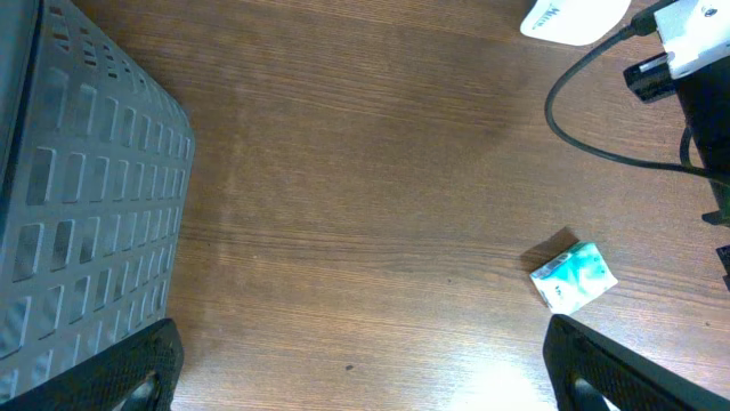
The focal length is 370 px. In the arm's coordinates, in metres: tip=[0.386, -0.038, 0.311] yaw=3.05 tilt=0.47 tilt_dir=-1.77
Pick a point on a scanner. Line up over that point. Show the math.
Scanner: at (575, 17)
Where the gripper would land: (351, 239)
Error right in the picture ~ 0.230 m
Error up in the picture ~ 0.233 m
Picture right, in the arm's axes = (cos(yaw), sin(yaw)) = (cos(3.05), sin(3.05)) = (-0.996, 0.091)
Picture up, in the arm's axes = (-sin(yaw), cos(yaw)) = (-0.091, -0.996)
Move = error right * picture right + error up * picture up = 0.230 * (-0.996, 0.091) + 0.233 * (-0.091, -0.996) = (-0.250, -0.211) m
Target = tip + move = (0.386, -0.038) + (-0.250, -0.211) = (0.136, -0.249) m
Length of the move = sqrt((-0.250)**2 + (-0.211)**2) = 0.327 m
Lined up already (within 0.02 m)? 0.327 >= 0.02, so no
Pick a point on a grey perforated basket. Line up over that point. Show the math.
Grey perforated basket: at (80, 217)
Where the gripper would land: (351, 239)
Error right in the picture ~ -0.157 m
Error up in the picture ~ 0.028 m
Picture right, in the arm's axes = (cos(yaw), sin(yaw)) = (cos(3.05), sin(3.05)) = (-0.996, 0.091)
Picture up, in the arm's axes = (-sin(yaw), cos(yaw)) = (-0.091, -0.996)
Move = error right * picture right + error up * picture up = -0.157 * (-0.996, 0.091) + 0.028 * (-0.091, -0.996) = (0.154, -0.042) m
Target = tip + move = (0.386, -0.038) + (0.154, -0.042) = (0.540, -0.080) m
Length of the move = sqrt(0.154**2 + (-0.042)**2) = 0.160 m
Lined up already (within 0.02 m)? 0.160 >= 0.02, so no
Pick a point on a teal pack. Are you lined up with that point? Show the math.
Teal pack: at (575, 277)
Where the gripper would land: (351, 239)
Error right in the picture ~ 0.243 m
Error up in the picture ~ -0.039 m
Picture right, in the arm's axes = (cos(yaw), sin(yaw)) = (cos(3.05), sin(3.05)) = (-0.996, 0.091)
Picture up, in the arm's axes = (-sin(yaw), cos(yaw)) = (-0.091, -0.996)
Move = error right * picture right + error up * picture up = 0.243 * (-0.996, 0.091) + (-0.039) * (-0.091, -0.996) = (-0.238, 0.061) m
Target = tip + move = (0.386, -0.038) + (-0.238, 0.061) = (0.148, 0.023) m
Length of the move = sqrt((-0.238)**2 + 0.061**2) = 0.246 m
Lined up (within 0.02 m)? 0.246 >= 0.02, so no
